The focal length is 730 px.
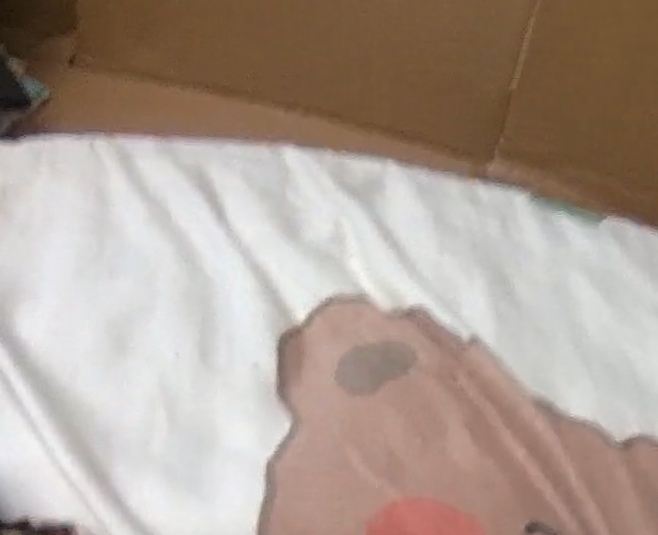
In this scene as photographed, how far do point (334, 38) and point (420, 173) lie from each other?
0.108 m

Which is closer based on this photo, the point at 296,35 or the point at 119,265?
the point at 119,265

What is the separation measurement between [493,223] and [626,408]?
0.105m

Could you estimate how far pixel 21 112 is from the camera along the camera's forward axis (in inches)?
14.58

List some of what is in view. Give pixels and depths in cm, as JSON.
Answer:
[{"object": "white bedsheet", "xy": [113, 314], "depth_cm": 23.8}]

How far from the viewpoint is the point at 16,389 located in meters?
0.206

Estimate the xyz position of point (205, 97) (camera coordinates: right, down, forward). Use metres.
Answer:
(-0.074, -0.105, 0.423)

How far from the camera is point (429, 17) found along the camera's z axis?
36.3cm

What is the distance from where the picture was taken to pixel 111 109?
1.300 ft

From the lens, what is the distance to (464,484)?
20.4 centimetres

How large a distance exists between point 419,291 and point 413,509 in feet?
0.311

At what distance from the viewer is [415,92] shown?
0.389 metres

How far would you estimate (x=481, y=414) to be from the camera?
226 mm

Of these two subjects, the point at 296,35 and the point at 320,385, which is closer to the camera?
the point at 320,385

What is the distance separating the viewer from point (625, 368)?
0.259 m

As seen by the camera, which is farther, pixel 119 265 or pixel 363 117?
pixel 363 117

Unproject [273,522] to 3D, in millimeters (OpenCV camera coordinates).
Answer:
(-16, 69, 188)

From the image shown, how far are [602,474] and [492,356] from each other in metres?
0.058
